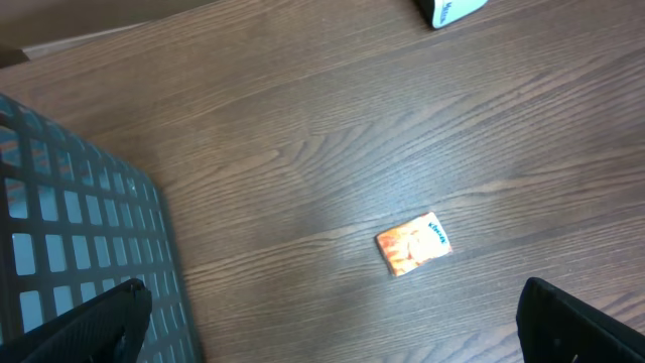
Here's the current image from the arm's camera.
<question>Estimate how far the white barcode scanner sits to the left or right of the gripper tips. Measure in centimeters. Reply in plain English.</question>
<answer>Measured left/right from the fingertips, the white barcode scanner sits 14.8 cm to the right.</answer>
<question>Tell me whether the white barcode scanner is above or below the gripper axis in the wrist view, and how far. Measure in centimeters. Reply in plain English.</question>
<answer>Relative to where the jaws point in the wrist view, the white barcode scanner is 8.0 cm up.</answer>
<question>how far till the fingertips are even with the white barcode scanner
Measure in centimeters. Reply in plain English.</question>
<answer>Measured along the approach axis, the fingertips are short of the white barcode scanner by 40.4 cm.</answer>
